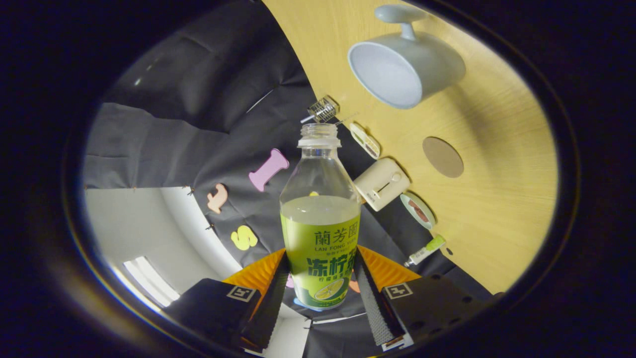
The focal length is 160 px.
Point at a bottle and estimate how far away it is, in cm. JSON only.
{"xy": [321, 200], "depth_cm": 9.6}
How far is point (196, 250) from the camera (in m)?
1.21
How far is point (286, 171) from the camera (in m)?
0.90
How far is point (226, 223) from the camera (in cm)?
102.5
